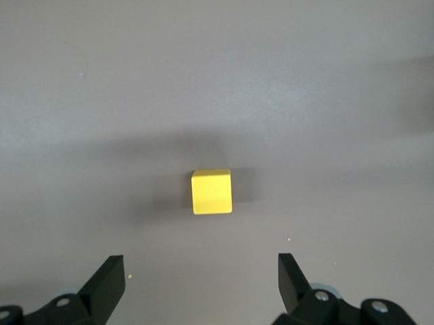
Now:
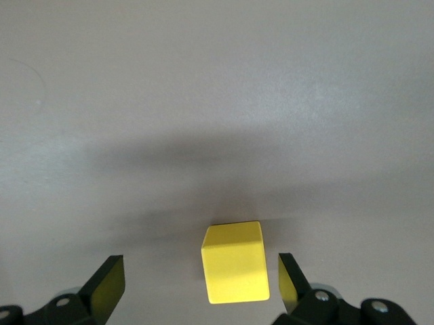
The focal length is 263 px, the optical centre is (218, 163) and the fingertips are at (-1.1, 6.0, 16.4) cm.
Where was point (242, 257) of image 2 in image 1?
[217, 184]
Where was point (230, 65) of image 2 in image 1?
[218, 63]
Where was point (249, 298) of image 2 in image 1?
[219, 210]
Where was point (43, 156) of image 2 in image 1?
[80, 112]
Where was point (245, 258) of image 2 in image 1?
[218, 185]
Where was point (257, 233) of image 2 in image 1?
[227, 171]
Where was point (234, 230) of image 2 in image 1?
[212, 171]
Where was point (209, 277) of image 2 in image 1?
[195, 196]
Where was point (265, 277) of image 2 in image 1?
[230, 197]
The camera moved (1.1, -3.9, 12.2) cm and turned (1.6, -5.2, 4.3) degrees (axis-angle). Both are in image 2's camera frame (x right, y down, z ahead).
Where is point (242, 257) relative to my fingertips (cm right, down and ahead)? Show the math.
In image 1: (217, 184)
Lens distortion: small
Corrected for the turn = (217, 184) rotated by (-1.6, 5.2, -4.3) degrees = (243, 191)
Disparity in y = 191 - 257 = -66 px
Pixels from centre = 191 - 163 = 28 px
Depth = (focal length * move down - pixels from centre * move ahead) / disparity = (263 * (-3.9) - 28 * 12.2) / (-66) = (-1025.7 - 341.6) / (-66) = -1367.3 / (-66) = 20.7 cm
Right of the camera = (x - centre x) * depth / focal length = (242 - 218) * 20.7 / 263 = 1.9 cm
Down from the camera = (y - centre y) * depth / focal length = (257 - 163) * 20.7 / 263 = 7.4 cm
From the fingertips = (right, down, depth) - fingertips = (1.9, 7.4, 20.7) - (-1.1, 6.0, 16.4) = (3.0, 1.4, 4.3) cm
Would closing now pinch that exact spot? no
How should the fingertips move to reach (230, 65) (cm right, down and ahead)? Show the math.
In image 1: (218, 63)
Lens distortion: small
Corrected for the turn = (218, 63) rotated by (-1.6, 5.2, -4.3) degrees = (235, 70)
Disparity in x = 235 - 230 = 5 px, too small to triangulate
Depth by eye ~ 23.1 cm
Right of the camera = (x - centre x) * depth / focal length = (230 - 218) * 23.1 / 263 = 1.1 cm
Down from the camera = (y - centre y) * depth / focal length = (65 - 163) * 23.1 / 263 = -8.6 cm
From the fingertips = (right, down, depth) - fingertips = (1.1, -8.6, 23.1) - (-1.1, 6.0, 16.4) = (2.2, -14.6, 6.7) cm
Would closing now pinch that exact spot? no
